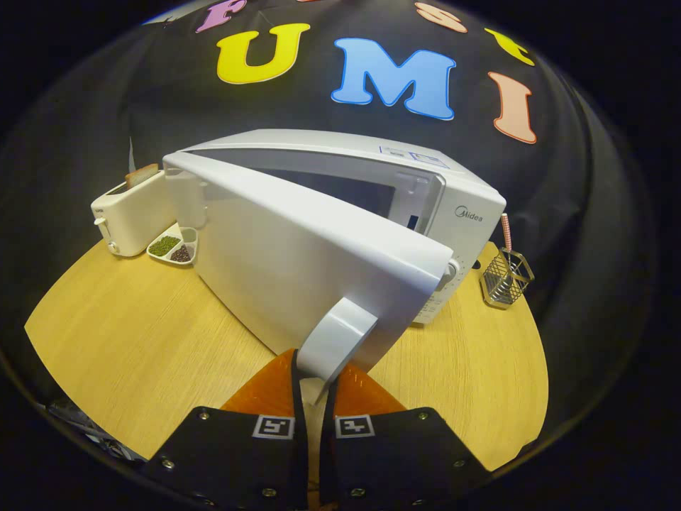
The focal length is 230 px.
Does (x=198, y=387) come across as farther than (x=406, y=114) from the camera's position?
No

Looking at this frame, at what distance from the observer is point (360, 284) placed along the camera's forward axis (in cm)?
10.5

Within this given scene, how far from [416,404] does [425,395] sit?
20 millimetres

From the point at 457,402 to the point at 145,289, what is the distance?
0.56 metres

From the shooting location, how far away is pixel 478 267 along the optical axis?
0.49m

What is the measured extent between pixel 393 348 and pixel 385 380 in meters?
0.05

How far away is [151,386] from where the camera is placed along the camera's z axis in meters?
0.18

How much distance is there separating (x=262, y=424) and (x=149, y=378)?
291mm

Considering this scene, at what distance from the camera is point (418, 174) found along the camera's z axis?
195 millimetres

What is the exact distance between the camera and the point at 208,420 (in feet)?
0.17

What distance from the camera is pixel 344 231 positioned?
4.01 inches

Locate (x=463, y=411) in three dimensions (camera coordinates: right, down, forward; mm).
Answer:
(179, 237, 212)

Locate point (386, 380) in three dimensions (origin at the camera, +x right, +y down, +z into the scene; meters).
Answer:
(0.063, 0.179, 0.249)

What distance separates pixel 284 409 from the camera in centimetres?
7.2

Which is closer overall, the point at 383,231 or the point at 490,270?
the point at 383,231

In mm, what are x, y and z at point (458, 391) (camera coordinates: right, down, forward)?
(172, 211, 238)

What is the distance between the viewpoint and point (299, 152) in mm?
208

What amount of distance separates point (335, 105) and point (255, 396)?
0.70 metres

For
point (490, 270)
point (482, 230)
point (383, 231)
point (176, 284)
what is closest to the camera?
point (383, 231)

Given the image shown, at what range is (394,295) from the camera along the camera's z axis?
0.10m

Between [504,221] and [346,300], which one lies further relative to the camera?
[504,221]

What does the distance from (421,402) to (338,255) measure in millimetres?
265

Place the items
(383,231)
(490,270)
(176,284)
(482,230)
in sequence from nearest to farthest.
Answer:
(383,231), (482,230), (176,284), (490,270)
